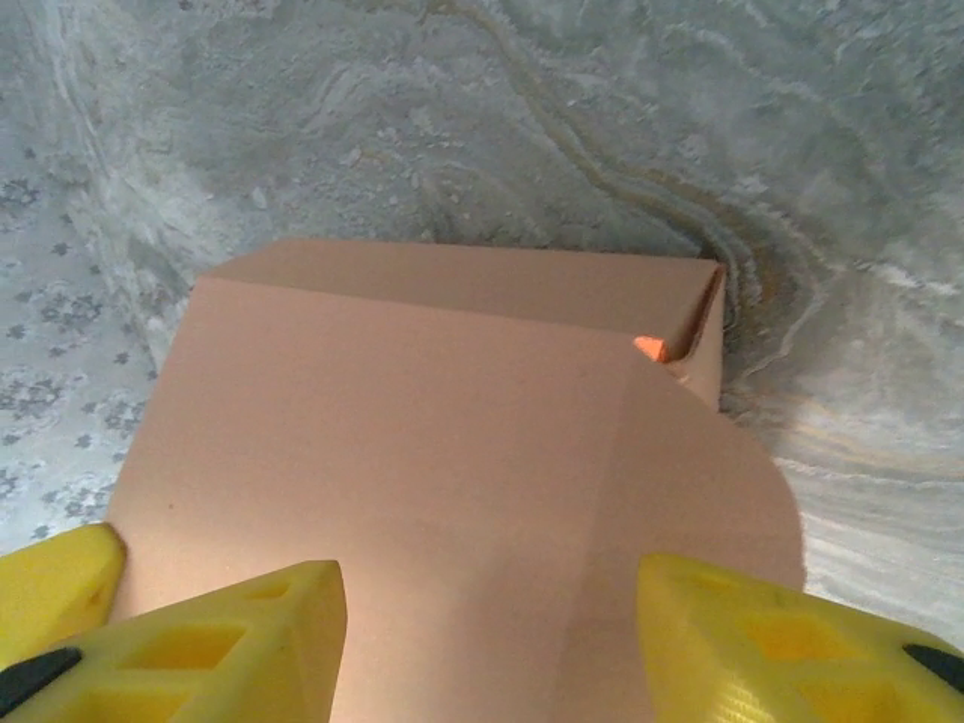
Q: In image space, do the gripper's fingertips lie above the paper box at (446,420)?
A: No.
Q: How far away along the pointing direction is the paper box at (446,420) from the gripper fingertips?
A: About 4.5 centimeters, forward only.
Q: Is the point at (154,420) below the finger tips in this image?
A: No.
